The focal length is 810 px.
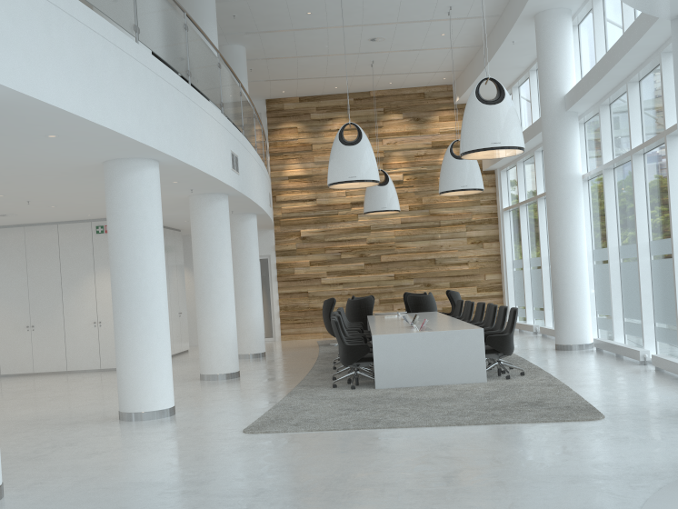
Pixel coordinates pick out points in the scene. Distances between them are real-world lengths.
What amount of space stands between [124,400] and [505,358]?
268 inches

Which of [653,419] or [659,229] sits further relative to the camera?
[659,229]

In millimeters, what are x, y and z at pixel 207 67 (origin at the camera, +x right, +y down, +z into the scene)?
(-1917, -2722, 11870)

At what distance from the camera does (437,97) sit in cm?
2220

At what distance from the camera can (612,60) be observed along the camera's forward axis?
1165cm

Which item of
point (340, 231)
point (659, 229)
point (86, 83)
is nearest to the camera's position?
point (86, 83)

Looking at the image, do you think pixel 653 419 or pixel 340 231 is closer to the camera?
pixel 653 419

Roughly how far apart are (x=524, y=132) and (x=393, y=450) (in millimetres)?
12380

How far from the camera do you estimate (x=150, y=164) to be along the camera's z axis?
9.68 m

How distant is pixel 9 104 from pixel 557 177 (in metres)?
10.4

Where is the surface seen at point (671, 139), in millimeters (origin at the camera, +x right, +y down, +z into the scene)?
(4350, -1502, 10642)

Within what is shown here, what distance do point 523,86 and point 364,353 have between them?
36.8ft

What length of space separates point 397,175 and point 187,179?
443 inches

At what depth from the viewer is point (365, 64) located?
1957 centimetres

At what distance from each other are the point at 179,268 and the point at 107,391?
7.61 m

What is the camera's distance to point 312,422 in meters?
8.48

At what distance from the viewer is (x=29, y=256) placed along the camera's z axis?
16436 millimetres

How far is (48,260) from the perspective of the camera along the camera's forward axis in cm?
1640

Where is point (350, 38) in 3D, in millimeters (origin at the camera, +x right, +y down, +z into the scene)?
(242, -4621, 17476)

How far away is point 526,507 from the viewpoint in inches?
194

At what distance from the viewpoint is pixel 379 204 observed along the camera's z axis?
1891 cm

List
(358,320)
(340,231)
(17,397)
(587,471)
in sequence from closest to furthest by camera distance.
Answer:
(587,471)
(17,397)
(358,320)
(340,231)

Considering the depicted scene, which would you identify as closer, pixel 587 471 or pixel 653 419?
pixel 587 471
